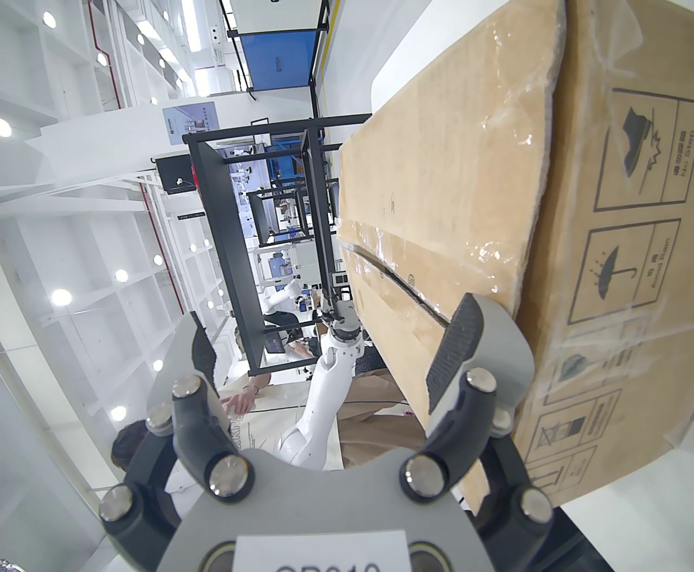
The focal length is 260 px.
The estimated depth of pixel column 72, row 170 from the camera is 114.0 in.
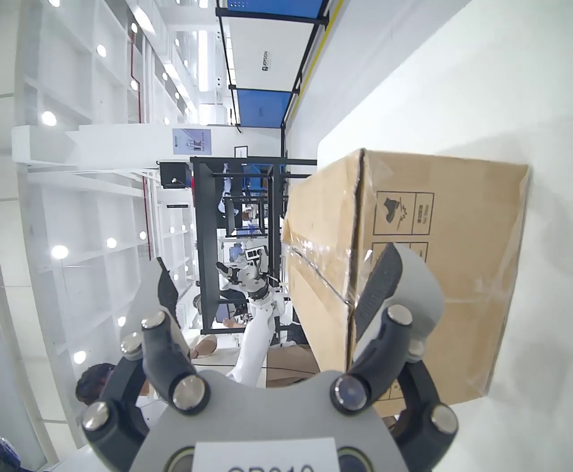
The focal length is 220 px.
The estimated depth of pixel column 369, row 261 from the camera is 6.9 in.
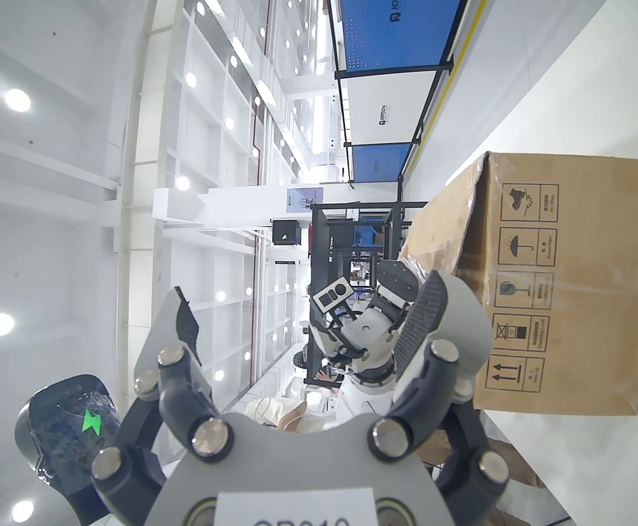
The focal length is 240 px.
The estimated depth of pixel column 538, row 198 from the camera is 7.9 in.
